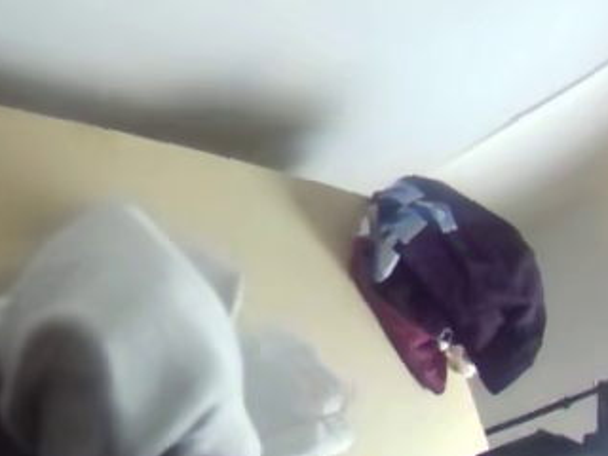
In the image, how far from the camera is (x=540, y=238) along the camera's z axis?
2.121 meters

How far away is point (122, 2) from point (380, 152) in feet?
2.123

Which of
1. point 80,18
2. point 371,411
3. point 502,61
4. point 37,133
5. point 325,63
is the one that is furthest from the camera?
point 502,61

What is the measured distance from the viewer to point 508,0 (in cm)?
83.1

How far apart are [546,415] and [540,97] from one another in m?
0.849

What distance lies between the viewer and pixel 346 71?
2.757ft

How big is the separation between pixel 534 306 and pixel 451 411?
185 millimetres

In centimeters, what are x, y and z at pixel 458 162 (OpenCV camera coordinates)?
(32.5, -13.6, 133.5)

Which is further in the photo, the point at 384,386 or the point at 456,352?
the point at 456,352

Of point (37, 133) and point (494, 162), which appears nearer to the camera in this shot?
point (37, 133)

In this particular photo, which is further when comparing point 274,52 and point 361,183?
point 361,183

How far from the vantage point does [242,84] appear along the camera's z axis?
0.774m

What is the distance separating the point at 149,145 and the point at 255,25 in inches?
7.64

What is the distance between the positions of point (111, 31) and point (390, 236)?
0.387 metres

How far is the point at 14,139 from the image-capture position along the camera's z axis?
0.452 m

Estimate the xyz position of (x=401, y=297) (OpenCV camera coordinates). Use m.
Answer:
(0.121, 0.082, 0.793)

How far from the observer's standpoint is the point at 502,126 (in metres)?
1.253

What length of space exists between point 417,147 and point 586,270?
1.140 m

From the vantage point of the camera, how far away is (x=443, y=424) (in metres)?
0.829

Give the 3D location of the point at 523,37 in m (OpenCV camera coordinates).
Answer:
(0.347, -0.287, 0.937)

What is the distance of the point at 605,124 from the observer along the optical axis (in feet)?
4.840

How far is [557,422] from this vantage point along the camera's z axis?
1.615 m

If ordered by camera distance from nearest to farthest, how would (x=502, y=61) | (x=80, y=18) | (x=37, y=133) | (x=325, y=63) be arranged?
(x=37, y=133) → (x=80, y=18) → (x=325, y=63) → (x=502, y=61)
